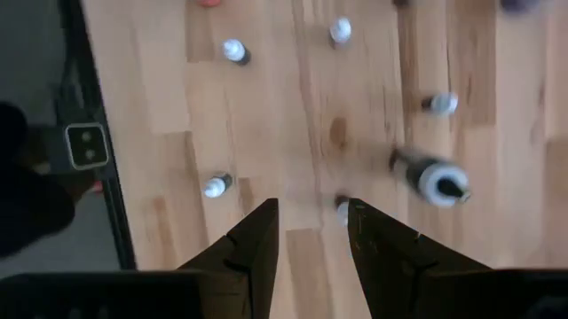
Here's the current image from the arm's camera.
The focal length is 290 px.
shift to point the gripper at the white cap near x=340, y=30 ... right: 3 centimetres; up: 7 centimetres
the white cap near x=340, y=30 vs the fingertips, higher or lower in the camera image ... higher
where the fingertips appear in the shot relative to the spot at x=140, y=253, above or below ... above
